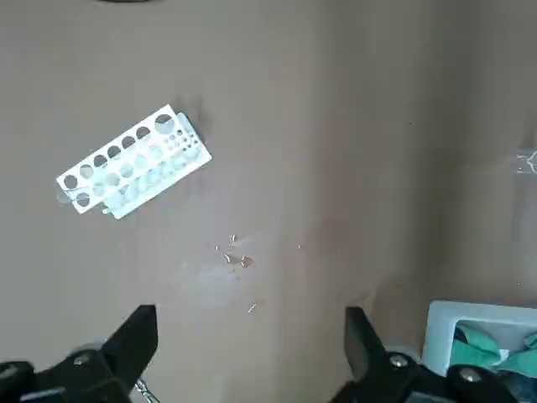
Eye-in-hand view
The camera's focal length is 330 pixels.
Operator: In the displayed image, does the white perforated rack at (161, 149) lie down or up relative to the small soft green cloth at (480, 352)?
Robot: Up.
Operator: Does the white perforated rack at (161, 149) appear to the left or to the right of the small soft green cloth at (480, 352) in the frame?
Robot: Left.
